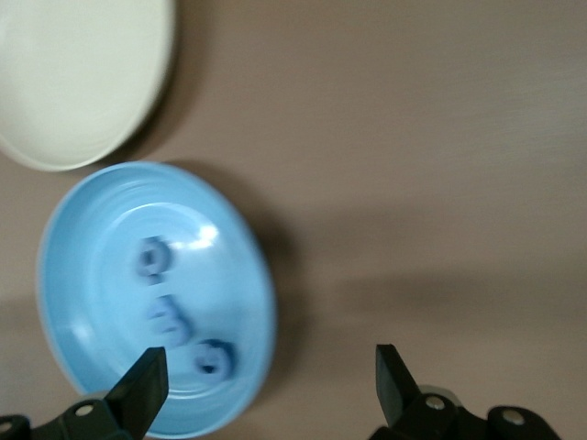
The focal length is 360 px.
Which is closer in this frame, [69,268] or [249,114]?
[249,114]

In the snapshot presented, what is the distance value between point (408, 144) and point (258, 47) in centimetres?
11.5

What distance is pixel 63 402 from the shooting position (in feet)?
1.05

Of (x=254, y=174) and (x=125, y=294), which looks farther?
(x=125, y=294)

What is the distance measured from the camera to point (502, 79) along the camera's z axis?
187mm

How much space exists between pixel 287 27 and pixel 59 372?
0.35 metres

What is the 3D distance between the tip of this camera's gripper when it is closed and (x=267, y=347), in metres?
0.06

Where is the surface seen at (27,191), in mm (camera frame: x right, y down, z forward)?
(-240, -27, 314)

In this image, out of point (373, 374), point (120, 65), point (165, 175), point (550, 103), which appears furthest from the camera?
point (120, 65)

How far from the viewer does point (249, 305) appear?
23.6 centimetres

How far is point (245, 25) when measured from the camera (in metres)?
0.23

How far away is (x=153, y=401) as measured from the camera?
13.4 cm

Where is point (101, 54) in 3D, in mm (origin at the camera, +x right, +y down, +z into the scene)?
(-149, -128, 269)

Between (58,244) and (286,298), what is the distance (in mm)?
180

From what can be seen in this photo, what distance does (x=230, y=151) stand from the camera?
0.24 meters

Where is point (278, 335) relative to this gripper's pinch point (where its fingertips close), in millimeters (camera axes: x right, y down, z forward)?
(-1, 17, 76)

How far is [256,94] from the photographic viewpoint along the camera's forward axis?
23.2 centimetres

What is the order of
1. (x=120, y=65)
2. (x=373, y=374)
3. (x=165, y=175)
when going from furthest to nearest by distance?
(x=120, y=65) → (x=165, y=175) → (x=373, y=374)

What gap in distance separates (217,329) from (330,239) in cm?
10.3

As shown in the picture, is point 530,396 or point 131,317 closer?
point 530,396

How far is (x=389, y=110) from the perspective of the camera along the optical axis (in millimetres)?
206

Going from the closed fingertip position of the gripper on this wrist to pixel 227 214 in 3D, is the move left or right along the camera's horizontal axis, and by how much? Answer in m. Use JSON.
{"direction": "left", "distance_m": 0.033}

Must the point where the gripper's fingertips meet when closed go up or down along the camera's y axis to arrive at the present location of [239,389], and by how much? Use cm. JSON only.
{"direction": "down", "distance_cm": 5.1}

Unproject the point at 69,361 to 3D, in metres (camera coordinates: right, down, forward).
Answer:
(-0.173, 0.107, 0.269)

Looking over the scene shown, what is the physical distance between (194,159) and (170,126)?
3.2 cm

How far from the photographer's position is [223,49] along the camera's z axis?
23.6cm

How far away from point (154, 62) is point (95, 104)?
6.2 cm
